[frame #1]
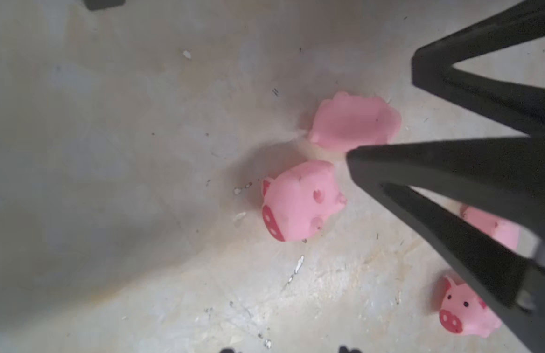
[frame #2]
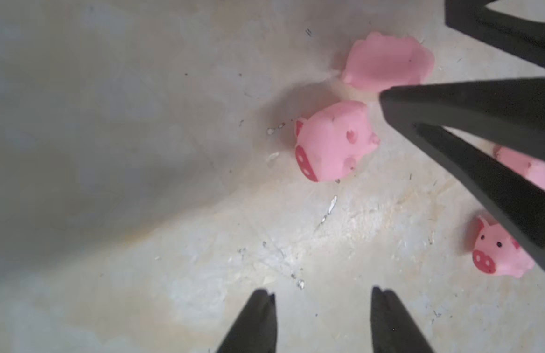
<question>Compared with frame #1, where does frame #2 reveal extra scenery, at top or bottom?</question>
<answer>bottom</answer>
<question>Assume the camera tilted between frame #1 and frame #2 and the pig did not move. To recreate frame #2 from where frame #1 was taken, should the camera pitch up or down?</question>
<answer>down</answer>
